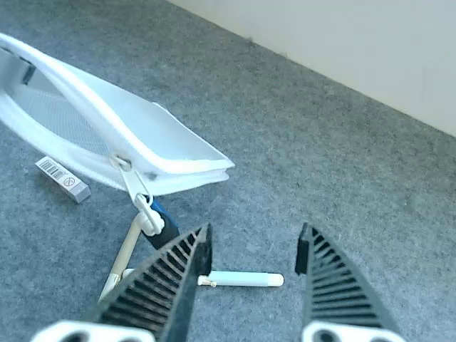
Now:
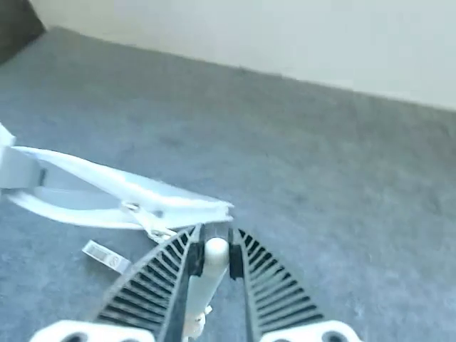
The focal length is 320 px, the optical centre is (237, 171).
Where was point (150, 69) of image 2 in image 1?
[155, 14]
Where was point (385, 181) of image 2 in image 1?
[366, 174]
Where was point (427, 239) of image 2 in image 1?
[397, 235]
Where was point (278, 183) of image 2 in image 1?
[263, 151]
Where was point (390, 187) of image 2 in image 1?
[370, 180]
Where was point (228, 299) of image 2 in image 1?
hidden
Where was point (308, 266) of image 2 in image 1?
[276, 234]
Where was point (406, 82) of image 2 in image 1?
[403, 92]
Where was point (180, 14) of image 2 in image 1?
out of view
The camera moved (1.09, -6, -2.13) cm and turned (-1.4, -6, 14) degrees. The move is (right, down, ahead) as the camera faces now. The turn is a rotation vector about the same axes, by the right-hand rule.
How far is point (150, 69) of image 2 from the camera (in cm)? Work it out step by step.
Same point in image 1: (155, 14)
Lens distortion: small
Corrected for the turn = (155, 14) rotated by (1.4, 6, -14) degrees = (153, 29)
Shift in y = 29 - 69 = -40 px
Pixels from centre = 29 - 171 = -142 px
Depth = (focal length * move down - pixels from centre * move ahead) / shift = (320 * (-6) - (-142) * (-2.13)) / (-40) = (-1920 - 302.46) / (-40) = -2222.46 / (-40) = 55.6 cm
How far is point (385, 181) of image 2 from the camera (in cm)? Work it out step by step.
Same point in image 1: (366, 174)
Lens distortion: small
Corrected for the turn = (366, 174) rotated by (1.4, 6, -14) degrees = (402, 129)
Shift in y = 129 - 181 = -52 px
Pixels from centre = 129 - 171 = -42 px
Depth = (focal length * move down - pixels from centre * move ahead) / shift = (320 * (-6) - (-42) * (-2.13)) / (-52) = (-1920 - 89.46) / (-52) = -2009.46 / (-52) = 38.6 cm
